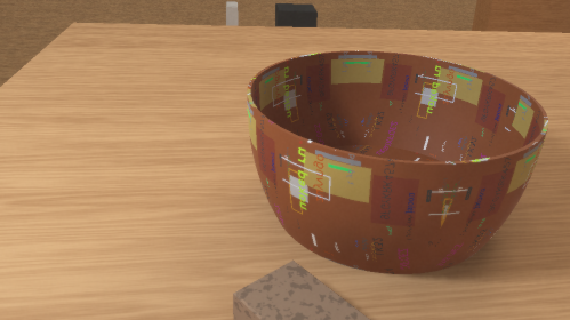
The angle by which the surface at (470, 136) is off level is 76 deg.
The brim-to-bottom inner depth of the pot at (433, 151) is 2.8 inches.
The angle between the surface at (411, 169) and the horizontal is 90 deg.
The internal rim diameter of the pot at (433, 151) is 6.8 inches.
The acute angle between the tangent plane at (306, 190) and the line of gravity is 7 deg.
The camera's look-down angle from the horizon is 29 deg.
